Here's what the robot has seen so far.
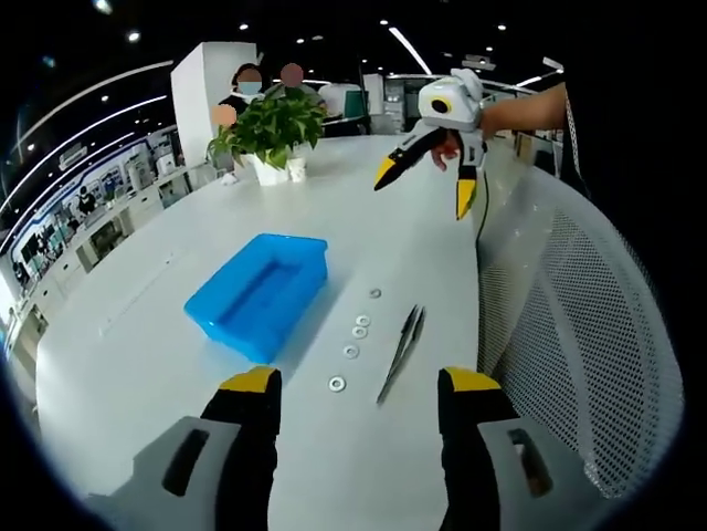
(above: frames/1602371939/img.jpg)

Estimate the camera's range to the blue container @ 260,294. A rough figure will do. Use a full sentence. The image puts the blue container @ 260,294 at a depth of 30 cm.
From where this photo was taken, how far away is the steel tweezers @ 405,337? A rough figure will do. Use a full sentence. The scene depth at the steel tweezers @ 405,337 is 23 cm.
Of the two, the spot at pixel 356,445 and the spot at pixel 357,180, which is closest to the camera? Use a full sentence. Comparing the spot at pixel 356,445 and the spot at pixel 357,180, the smaller distance from the camera belongs to the spot at pixel 356,445.
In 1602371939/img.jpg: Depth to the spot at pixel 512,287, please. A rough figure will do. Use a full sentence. The spot at pixel 512,287 has a depth from the camera of 27 cm.
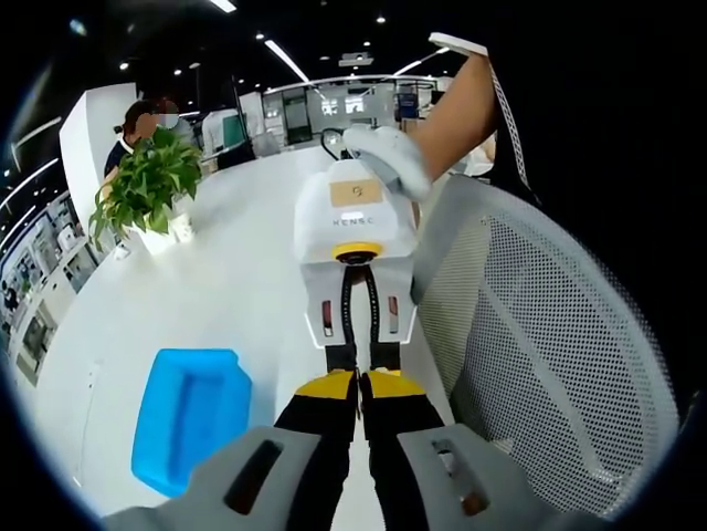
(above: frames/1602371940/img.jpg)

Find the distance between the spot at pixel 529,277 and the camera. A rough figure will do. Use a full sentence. Looking through the camera, the spot at pixel 529,277 is about 18 cm away.
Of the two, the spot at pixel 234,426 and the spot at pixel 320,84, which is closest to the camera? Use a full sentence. Comparing the spot at pixel 234,426 and the spot at pixel 320,84, the smaller distance from the camera belongs to the spot at pixel 234,426.
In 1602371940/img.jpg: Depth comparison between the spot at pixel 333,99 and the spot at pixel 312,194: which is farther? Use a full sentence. Between the spot at pixel 312,194 and the spot at pixel 333,99, the one that lies farther from the camera is the spot at pixel 333,99.
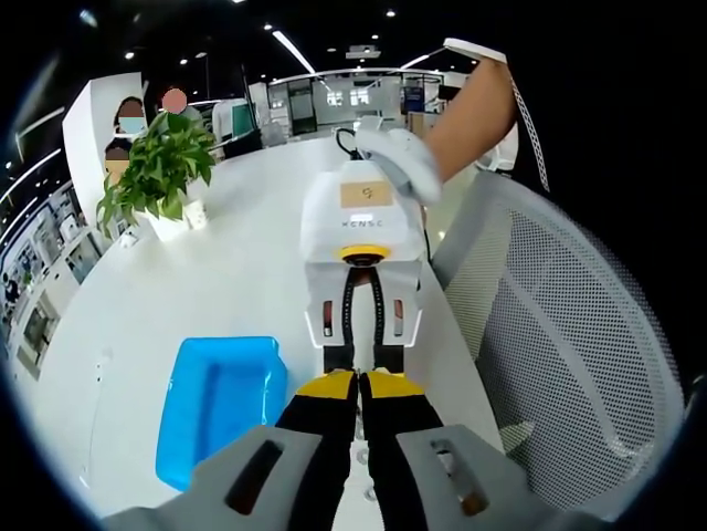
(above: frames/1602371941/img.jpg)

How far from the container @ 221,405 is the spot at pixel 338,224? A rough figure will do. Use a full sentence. From the spot at pixel 338,224 to the container @ 221,405 it is 23 cm.
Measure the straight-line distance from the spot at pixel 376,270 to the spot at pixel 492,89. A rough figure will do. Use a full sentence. A string stretched from the spot at pixel 376,270 to the spot at pixel 492,89 would measure 28 cm.
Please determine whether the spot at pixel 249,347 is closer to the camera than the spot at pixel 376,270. no
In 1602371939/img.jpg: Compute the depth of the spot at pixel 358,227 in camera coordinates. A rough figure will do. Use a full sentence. The distance from the camera to the spot at pixel 358,227 comes out to 42 cm.
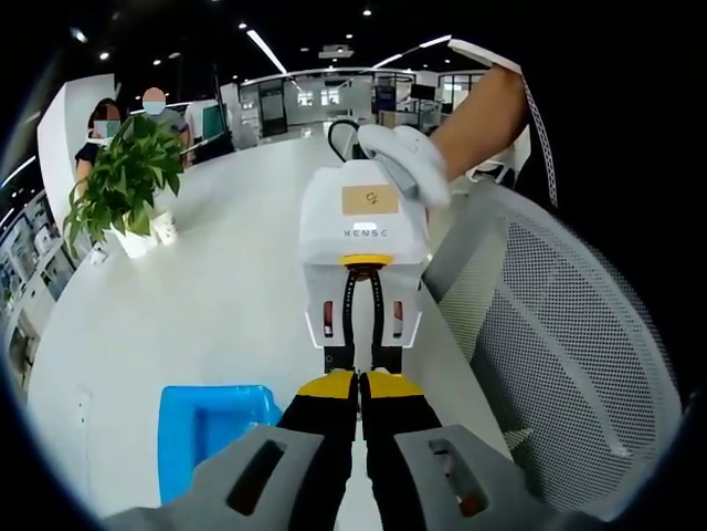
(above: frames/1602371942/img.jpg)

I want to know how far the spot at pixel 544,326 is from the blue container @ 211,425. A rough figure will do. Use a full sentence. The spot at pixel 544,326 and the blue container @ 211,425 are 37 cm apart.
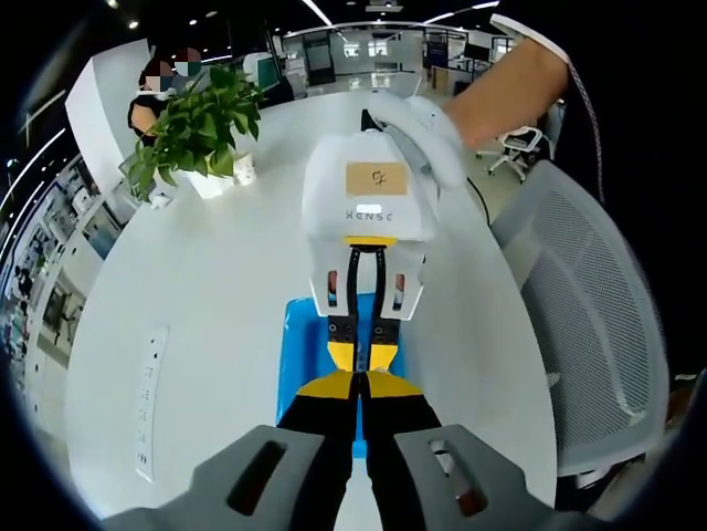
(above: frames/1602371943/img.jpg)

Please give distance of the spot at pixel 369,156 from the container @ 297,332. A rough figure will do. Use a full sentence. A straight line from the spot at pixel 369,156 to the container @ 297,332 would be 22 cm long.
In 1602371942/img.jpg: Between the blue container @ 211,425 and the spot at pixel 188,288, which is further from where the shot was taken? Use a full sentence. Of the spot at pixel 188,288 and the blue container @ 211,425, the one farther from the camera is the spot at pixel 188,288.
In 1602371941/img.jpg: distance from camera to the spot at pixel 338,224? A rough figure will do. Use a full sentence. The estimated depth of the spot at pixel 338,224 from the camera is 11 cm.
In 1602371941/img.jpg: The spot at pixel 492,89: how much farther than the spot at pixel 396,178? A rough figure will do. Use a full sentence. The depth of the spot at pixel 492,89 exceeds that of the spot at pixel 396,178 by 8 cm.
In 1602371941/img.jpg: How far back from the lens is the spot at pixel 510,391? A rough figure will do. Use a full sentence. Along the camera's viewing axis, the spot at pixel 510,391 is 19 cm out.
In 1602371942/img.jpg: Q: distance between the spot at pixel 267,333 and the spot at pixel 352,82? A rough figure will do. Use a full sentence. The straight-line distance between the spot at pixel 267,333 and the spot at pixel 352,82 is 575 cm.
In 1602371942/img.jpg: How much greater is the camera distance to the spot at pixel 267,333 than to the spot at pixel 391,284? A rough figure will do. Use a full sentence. Seen from the camera, the spot at pixel 267,333 lies further off than the spot at pixel 391,284 by about 10 cm.
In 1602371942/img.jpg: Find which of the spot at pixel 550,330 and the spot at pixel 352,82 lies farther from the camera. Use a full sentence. Between the spot at pixel 550,330 and the spot at pixel 352,82, the one lying at greater depth is the spot at pixel 352,82.
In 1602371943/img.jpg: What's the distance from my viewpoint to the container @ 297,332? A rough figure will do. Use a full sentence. In camera coordinates, the container @ 297,332 has a depth of 26 cm.
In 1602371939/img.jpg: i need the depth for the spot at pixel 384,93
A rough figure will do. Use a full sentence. Measured from the camera, the spot at pixel 384,93 is 450 cm away.
